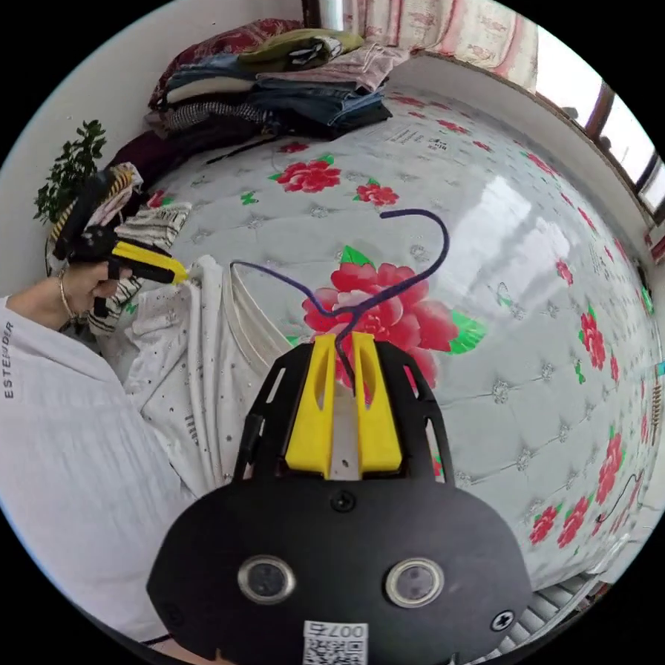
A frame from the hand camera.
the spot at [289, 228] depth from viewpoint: 32 centimetres
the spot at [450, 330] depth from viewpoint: 25 centimetres
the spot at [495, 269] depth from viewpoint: 28 centimetres
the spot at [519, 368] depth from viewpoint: 23 centimetres
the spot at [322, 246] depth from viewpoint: 30 centimetres
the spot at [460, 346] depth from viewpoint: 24 centimetres
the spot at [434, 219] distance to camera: 32 centimetres
